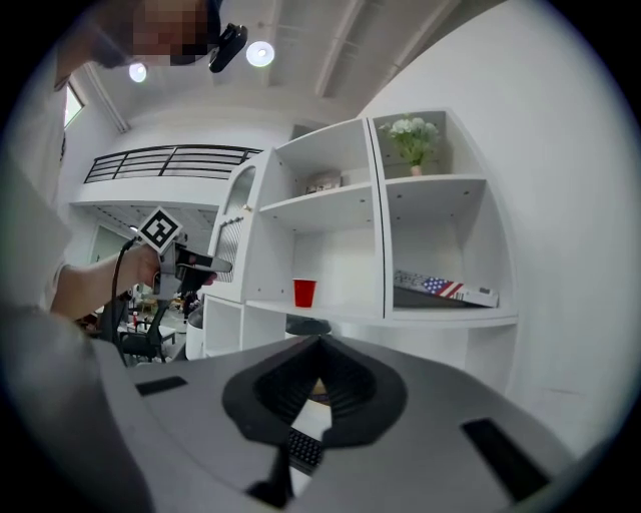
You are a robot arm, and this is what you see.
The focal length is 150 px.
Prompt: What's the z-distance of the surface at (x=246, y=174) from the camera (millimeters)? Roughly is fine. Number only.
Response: 609

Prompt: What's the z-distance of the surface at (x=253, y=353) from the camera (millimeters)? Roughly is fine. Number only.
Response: 75

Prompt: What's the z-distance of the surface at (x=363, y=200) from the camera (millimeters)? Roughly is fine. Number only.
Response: 409

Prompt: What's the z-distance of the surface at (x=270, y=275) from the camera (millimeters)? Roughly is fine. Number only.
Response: 559

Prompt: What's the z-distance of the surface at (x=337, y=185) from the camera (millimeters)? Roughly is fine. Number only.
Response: 617

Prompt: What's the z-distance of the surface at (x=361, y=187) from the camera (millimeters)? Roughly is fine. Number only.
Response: 356

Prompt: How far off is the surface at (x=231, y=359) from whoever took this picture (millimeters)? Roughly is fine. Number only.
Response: 64

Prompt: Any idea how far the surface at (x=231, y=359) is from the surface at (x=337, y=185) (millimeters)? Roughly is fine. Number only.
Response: 671

